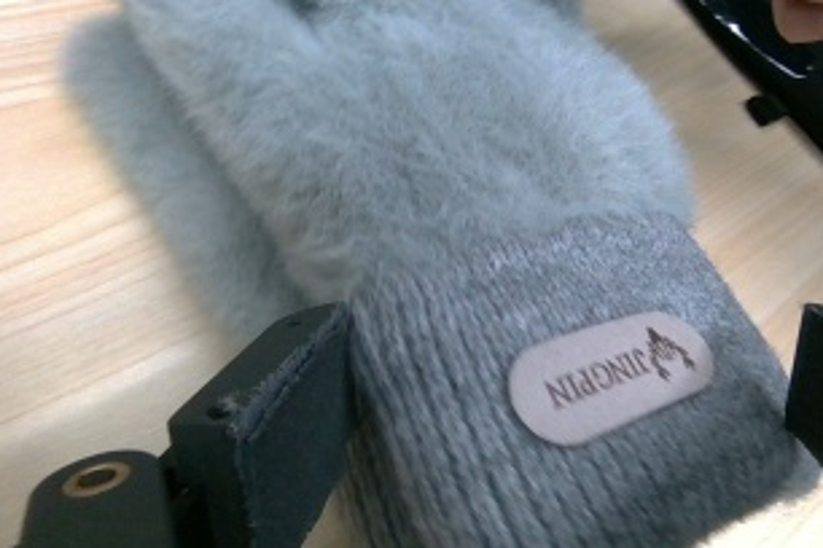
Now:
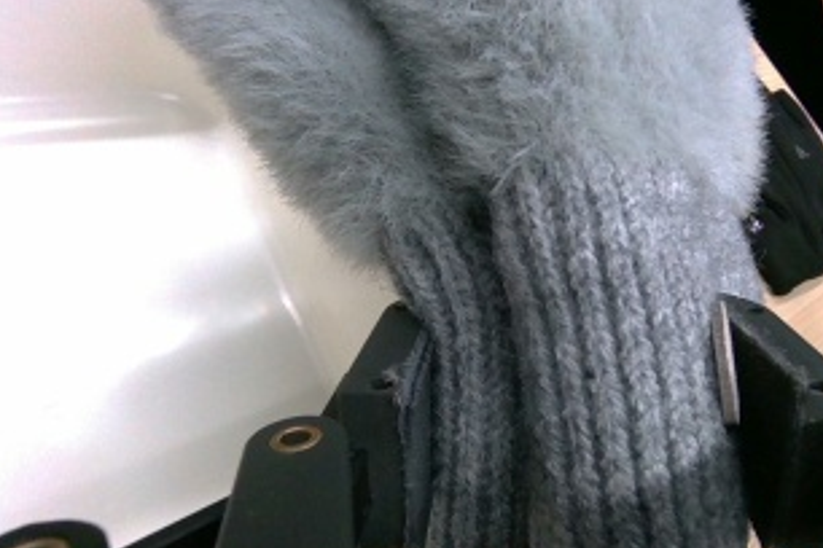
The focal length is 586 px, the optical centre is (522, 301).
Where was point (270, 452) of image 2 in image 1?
on the gripper
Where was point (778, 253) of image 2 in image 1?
out of view
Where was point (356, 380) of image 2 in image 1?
on the gripper
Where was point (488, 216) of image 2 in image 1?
moved
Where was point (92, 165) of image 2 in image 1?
out of view
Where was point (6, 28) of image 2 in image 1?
out of view
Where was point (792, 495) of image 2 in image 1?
on the gripper
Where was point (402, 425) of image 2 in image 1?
on the gripper
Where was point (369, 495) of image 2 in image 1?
on the gripper
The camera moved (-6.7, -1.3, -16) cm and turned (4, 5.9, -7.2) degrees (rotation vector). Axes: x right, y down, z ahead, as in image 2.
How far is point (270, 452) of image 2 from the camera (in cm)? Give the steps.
In image 1: it moves with the camera, so can't triangulate
Estimated depth ≈ 6.3 cm
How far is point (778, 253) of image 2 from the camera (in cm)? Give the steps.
In image 1: out of view, so can't triangulate
Estimated depth ≈ 41.9 cm
